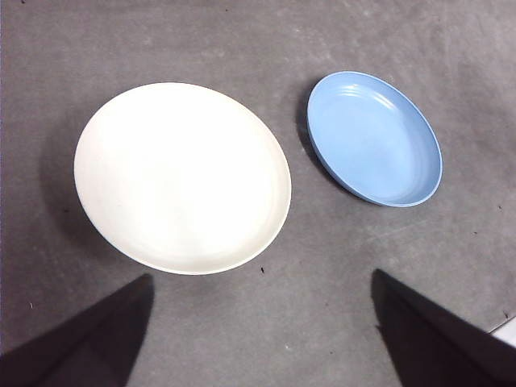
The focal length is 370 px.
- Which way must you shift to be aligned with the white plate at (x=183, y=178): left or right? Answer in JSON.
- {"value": "left"}
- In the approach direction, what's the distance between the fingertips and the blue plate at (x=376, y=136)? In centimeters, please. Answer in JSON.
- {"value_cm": 39.4}
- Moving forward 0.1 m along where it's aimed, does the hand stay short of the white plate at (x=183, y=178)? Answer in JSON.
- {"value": true}
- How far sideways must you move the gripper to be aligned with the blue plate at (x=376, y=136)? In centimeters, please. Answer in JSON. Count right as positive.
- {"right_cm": 15.3}
